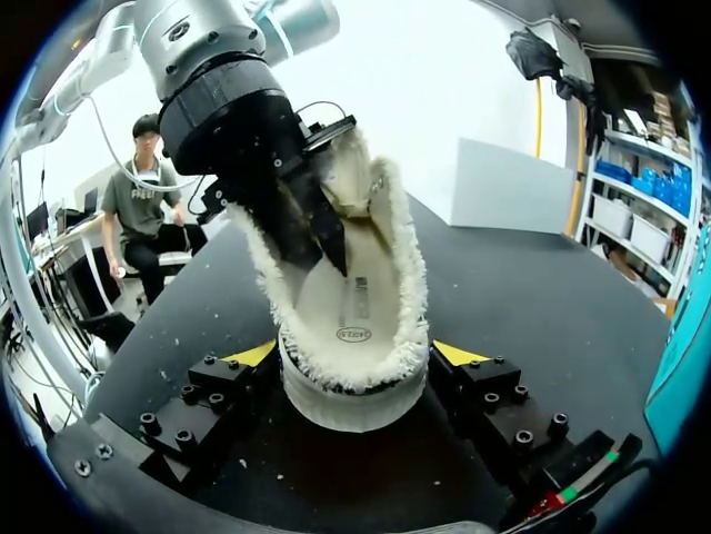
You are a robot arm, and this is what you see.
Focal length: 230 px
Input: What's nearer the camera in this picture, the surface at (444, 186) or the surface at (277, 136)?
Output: the surface at (277, 136)
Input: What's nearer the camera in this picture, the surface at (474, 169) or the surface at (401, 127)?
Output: the surface at (474, 169)
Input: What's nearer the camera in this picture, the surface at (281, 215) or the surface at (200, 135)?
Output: the surface at (200, 135)
